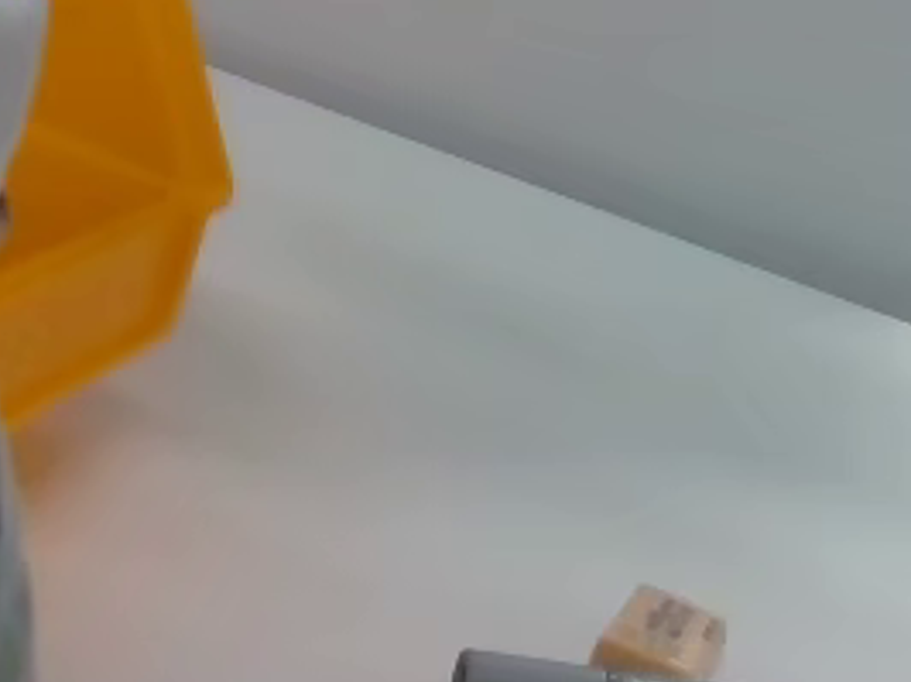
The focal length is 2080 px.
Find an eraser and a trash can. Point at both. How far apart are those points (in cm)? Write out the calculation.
Eraser: at (662, 635), depth: about 44.5 cm
Trash can: at (125, 94), depth: about 47.9 cm
Gap in the image plane: about 17.0 cm
Depth gap = 47.9 - 44.5 = 3.4 cm
Distance = sqrt(gap in the image plane^2 + depth gap^2) = sqrt(17.0^2 + 3.4^2) = 17.3 cm
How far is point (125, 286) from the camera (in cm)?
45.2
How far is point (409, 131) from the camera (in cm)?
82.4
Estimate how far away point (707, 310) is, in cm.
71.4
